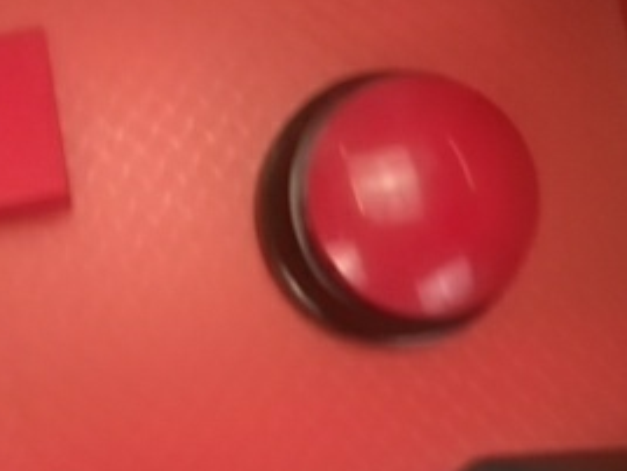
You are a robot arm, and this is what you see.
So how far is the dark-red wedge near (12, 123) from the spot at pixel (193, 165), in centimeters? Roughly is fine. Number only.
6
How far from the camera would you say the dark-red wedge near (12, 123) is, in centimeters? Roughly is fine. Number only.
22
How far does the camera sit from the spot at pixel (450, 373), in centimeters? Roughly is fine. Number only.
27
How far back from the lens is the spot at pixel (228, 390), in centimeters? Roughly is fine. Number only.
25
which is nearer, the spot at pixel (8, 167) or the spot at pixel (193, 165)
spot at pixel (8, 167)
